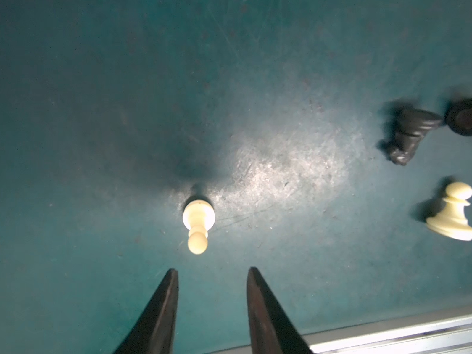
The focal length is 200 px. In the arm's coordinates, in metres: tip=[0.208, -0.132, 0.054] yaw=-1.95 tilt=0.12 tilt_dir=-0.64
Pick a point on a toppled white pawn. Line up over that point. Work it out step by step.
Toppled white pawn: pixel (198, 226)
Where the gripper would land: (209, 224)
Error right in the image ≈ -0.007 m
Error up in the image ≈ 0.010 m
Image right, in the arm's axes = (cos(yaw), sin(yaw)) = (cos(-1.95), sin(-1.95)) = (-0.370, -0.929)
Image up, in the arm's axes = (-sin(yaw), cos(yaw)) = (0.929, -0.370)
Move = error right × image right + error up × image up = -0.007 × (-0.370, -0.929) + 0.010 × (0.929, -0.370) = (0.012, 0.003) m
Goal = tip + move = (0.208, -0.132) + (0.012, 0.003) = (0.220, -0.129) m
Length of the move = √(0.012² + 0.003²) = 0.012 m
Lined up already (within 0.02 m)? 0.012 < 0.02, so yes
